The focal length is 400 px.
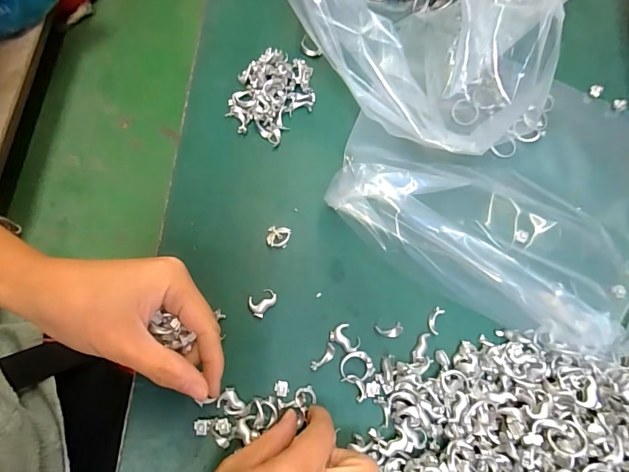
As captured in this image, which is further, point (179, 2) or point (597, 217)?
point (179, 2)

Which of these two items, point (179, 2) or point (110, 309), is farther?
point (179, 2)

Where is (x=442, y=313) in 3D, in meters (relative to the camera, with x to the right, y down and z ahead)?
(0.089, 0.054, 0.294)

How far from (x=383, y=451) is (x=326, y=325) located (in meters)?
0.085

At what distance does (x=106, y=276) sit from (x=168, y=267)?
32mm

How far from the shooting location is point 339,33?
0.285 meters

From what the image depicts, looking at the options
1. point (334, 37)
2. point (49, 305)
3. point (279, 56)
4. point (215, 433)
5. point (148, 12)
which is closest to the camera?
point (49, 305)

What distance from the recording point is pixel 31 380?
0.327 m

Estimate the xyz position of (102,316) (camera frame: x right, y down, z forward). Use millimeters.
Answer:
(-109, 41, 198)

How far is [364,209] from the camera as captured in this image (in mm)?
279

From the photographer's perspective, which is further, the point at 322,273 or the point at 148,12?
the point at 148,12

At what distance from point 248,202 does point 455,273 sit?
0.522 ft

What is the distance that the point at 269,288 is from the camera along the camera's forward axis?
0.934 feet

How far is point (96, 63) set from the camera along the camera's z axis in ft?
3.508

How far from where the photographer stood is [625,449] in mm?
242

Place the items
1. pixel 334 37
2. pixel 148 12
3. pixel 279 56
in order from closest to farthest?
1. pixel 334 37
2. pixel 279 56
3. pixel 148 12

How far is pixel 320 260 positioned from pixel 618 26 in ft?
1.117

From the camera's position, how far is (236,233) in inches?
11.54

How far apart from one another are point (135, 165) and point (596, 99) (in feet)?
3.330

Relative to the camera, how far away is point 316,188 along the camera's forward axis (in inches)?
12.10

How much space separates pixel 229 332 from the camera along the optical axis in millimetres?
274

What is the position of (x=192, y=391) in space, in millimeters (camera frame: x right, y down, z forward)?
(-67, 84, 214)

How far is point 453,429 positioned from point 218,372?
6.04 inches
